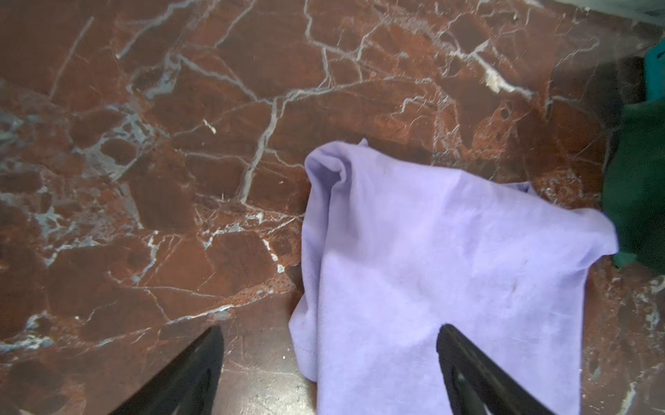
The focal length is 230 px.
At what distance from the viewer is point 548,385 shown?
0.646 feet

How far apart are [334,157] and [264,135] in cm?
6.3

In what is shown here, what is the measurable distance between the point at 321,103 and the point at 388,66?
0.074 meters

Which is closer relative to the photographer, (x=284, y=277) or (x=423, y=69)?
(x=284, y=277)

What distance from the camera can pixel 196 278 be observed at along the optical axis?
16.5 cm

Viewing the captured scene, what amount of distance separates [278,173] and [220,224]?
56 millimetres

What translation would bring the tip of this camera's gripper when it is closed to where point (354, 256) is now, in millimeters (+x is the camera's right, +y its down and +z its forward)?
(16, -20, 64)

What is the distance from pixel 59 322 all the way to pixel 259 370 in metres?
0.128

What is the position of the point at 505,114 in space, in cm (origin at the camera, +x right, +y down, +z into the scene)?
(18.4, -9.2, 24.7)

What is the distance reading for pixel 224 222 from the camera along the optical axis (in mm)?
172

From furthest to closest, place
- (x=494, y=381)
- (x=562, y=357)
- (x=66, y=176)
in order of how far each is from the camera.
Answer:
1. (x=562, y=357)
2. (x=66, y=176)
3. (x=494, y=381)

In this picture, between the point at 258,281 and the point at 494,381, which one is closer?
the point at 494,381

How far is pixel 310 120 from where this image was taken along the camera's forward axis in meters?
0.193

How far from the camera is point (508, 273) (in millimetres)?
201

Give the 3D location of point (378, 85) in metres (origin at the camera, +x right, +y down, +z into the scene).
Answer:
(0.042, -0.103, 0.211)

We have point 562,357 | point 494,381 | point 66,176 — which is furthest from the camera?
point 562,357

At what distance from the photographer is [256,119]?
7.17 inches

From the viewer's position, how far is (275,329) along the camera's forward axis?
0.175 meters

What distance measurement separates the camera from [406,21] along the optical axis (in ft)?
0.731

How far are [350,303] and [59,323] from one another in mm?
183

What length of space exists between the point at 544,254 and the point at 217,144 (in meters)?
0.277

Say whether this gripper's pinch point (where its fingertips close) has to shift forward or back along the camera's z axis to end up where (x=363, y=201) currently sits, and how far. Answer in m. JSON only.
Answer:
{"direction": "forward", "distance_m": 0.065}

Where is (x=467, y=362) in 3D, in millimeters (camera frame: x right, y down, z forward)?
(43, 47, 75)

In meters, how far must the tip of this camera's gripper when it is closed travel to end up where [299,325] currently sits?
0.080

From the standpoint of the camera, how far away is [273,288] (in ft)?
0.582

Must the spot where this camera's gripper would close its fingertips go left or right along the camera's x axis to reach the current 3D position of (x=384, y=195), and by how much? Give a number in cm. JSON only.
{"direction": "right", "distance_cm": 3.8}
